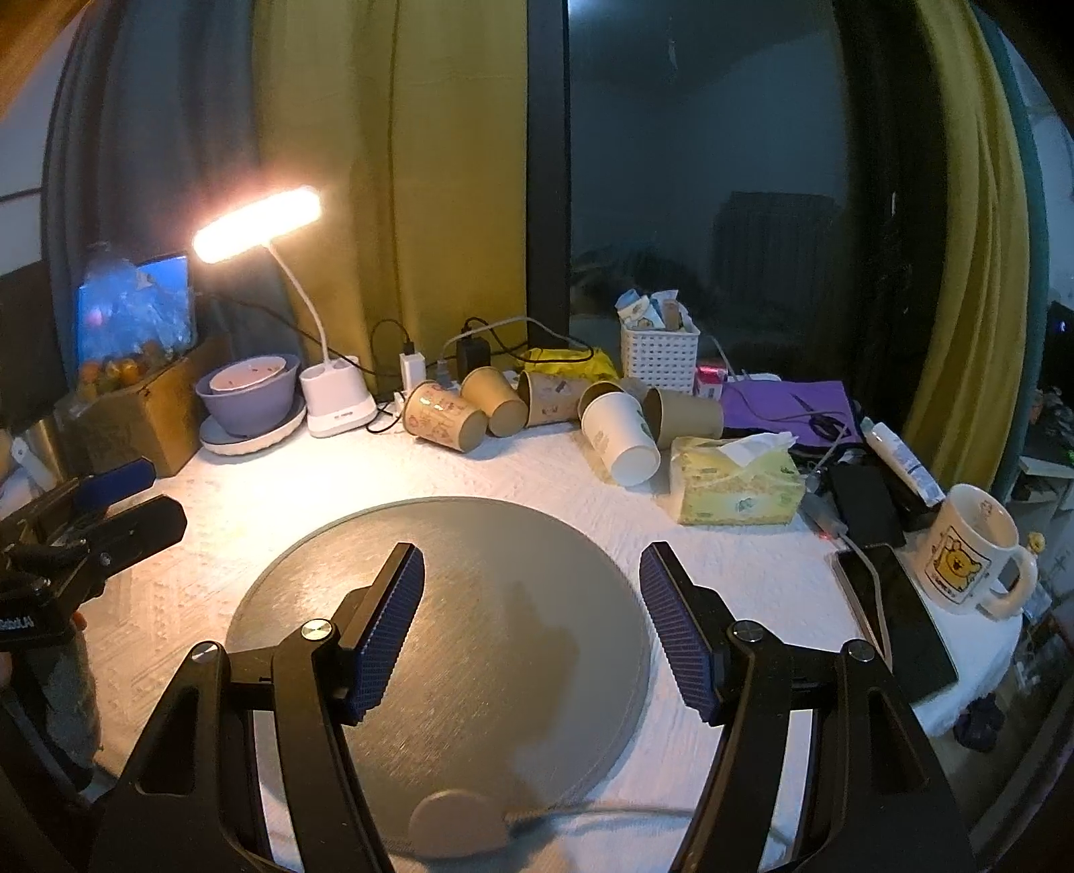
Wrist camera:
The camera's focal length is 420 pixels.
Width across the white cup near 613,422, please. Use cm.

6 centimetres

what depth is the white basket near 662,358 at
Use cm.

52 centimetres

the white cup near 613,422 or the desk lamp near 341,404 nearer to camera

the white cup

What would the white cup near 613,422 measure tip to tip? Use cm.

10 centimetres

